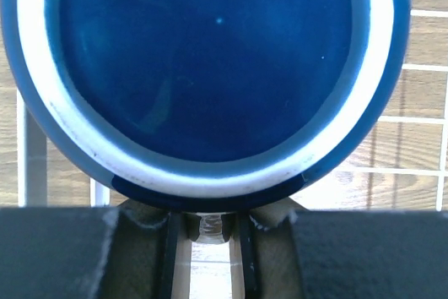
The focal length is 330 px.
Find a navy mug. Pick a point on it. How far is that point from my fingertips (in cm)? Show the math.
Where the fingertips would meet: pixel (209, 149), depth ≈ 14.9 cm
Navy mug: pixel (206, 55), depth ≈ 8.0 cm
Ahead = object depth - fingertip depth = 8.0 - 14.9 = -6.9 cm
Right of the fingertips ≈ 0.0 cm
Down from the fingertips ≈ -3.1 cm
Total distance = sqrt(ahead^2 + right^2 + down^2) = sqrt((-6.9)^2 + 0.0^2 + (-3.1)^2) = 7.6 cm
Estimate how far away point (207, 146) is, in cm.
8.1
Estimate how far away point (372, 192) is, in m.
0.203
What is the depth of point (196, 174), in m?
0.079
